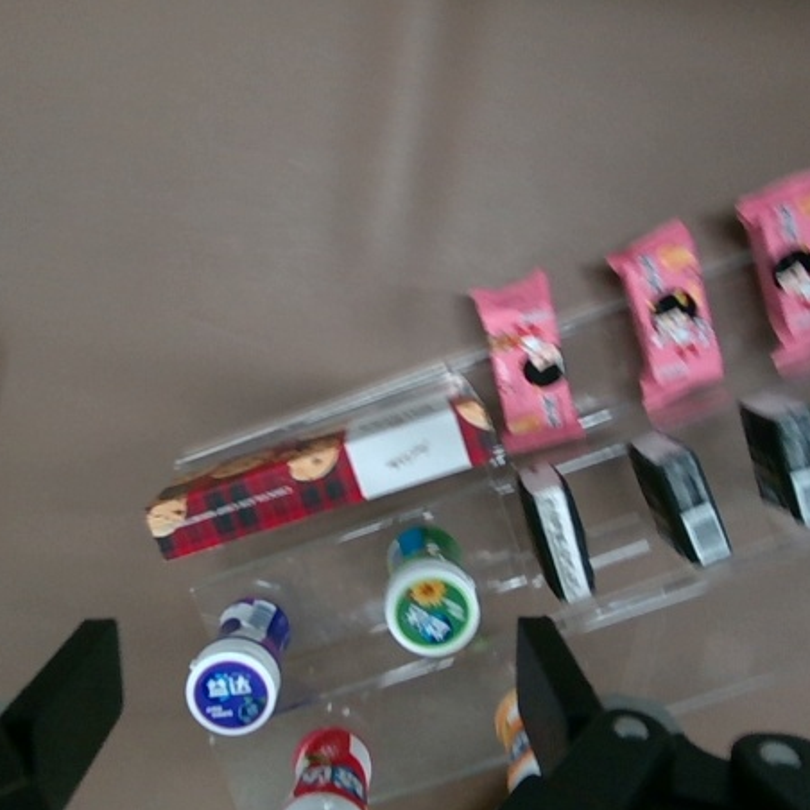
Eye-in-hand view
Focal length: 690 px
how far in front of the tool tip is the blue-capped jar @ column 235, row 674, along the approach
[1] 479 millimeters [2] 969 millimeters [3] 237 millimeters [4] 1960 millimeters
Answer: [3]
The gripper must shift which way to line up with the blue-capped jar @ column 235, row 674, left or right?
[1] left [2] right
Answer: [1]
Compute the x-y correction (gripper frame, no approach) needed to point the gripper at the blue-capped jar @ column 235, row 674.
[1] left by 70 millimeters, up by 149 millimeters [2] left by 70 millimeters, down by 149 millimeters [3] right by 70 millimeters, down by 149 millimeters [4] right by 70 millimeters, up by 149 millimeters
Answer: [2]
